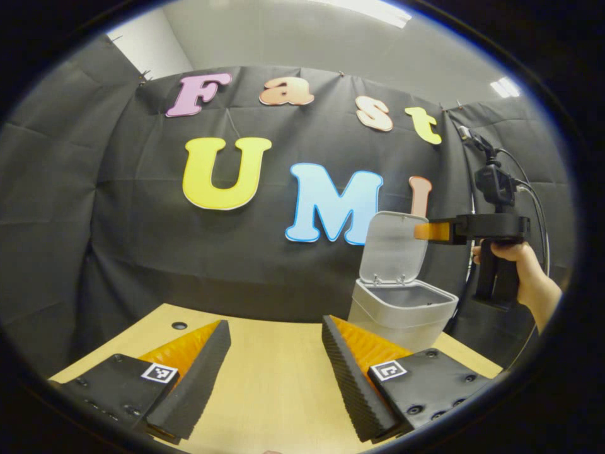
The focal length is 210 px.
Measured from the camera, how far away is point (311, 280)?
0.763 m

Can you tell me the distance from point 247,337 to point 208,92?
123.1 cm

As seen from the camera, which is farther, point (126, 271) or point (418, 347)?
point (126, 271)

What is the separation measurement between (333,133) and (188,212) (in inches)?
28.05

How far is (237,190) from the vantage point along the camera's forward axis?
720 millimetres

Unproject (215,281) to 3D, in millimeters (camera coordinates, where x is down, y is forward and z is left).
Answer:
(242, 703, 334)

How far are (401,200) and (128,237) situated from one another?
4.051 ft

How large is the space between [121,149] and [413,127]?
1.539m

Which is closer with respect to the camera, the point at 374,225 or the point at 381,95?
the point at 374,225

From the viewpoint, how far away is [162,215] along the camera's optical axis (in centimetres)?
66.8

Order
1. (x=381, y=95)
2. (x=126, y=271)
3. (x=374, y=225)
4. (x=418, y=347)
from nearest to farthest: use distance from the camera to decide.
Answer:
(x=418, y=347) < (x=374, y=225) < (x=126, y=271) < (x=381, y=95)

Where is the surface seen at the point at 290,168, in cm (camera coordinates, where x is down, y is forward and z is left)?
(-25.9, 75.7, 4.3)

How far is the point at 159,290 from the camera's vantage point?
2.164ft

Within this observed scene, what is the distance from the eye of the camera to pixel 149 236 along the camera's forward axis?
0.655 meters

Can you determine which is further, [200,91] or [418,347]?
[200,91]

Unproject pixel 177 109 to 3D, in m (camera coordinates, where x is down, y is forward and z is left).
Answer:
(-0.666, 0.681, 0.573)

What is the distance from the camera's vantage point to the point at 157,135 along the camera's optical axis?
66.3 cm

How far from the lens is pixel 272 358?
0.471 metres

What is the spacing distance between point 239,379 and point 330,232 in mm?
640

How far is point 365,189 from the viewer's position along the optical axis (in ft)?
2.630

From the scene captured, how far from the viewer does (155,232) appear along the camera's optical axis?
0.660 m

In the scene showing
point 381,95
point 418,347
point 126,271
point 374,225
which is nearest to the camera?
point 418,347

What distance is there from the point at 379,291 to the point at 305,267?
329 millimetres
